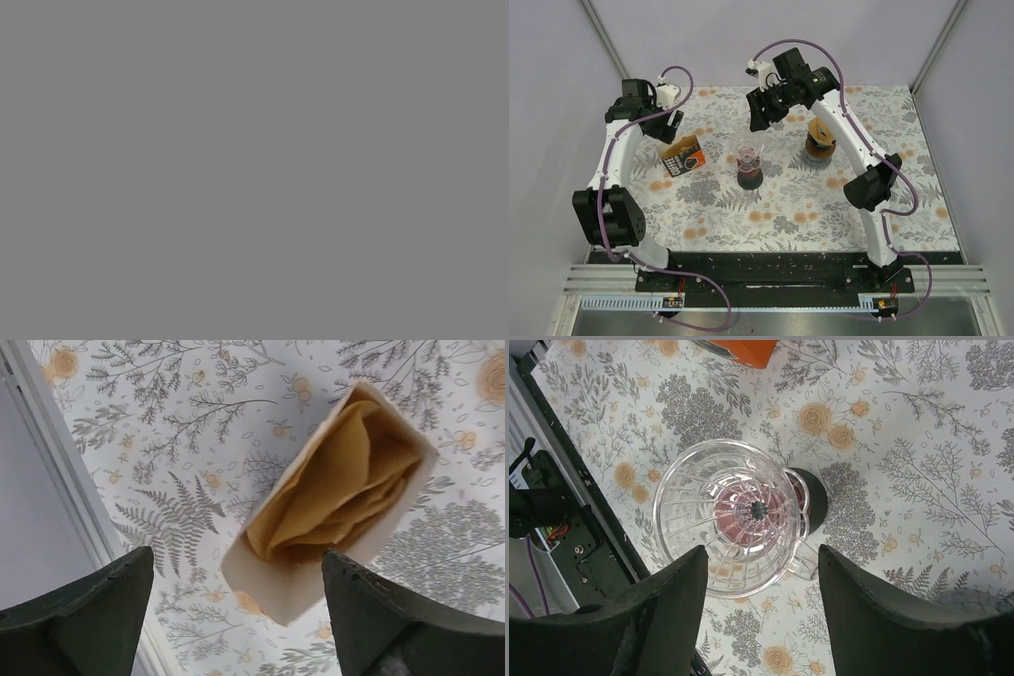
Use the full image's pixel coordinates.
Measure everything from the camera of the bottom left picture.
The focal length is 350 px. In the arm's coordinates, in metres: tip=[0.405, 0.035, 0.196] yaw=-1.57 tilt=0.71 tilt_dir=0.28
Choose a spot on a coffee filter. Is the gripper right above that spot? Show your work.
Coffee filter: pixel (340, 493)
Going straight down, the gripper lands at: (266, 516)
Gap right in the image ≈ 0.045 m
Gap up in the image ≈ 0.020 m
Image right, in the arm's axes = (cos(yaw), sin(yaw)) = (cos(-1.57), sin(-1.57)) = (0.001, -1.000)
Image up, in the arm's axes = (-sin(yaw), cos(yaw)) = (1.000, 0.001)
Move = gap right × image right + gap up × image up = 0.045 × (0.001, -1.000) + 0.020 × (1.000, 0.001) = (0.020, -0.045) m
Target = tip + move = (0.405, 0.035) + (0.020, -0.045) = (0.425, -0.010) m
Distance to move = √(0.020² + (-0.045)²) = 0.049 m
Lined up (within 0.02 m)? 0.049 ≥ 0.02, so no
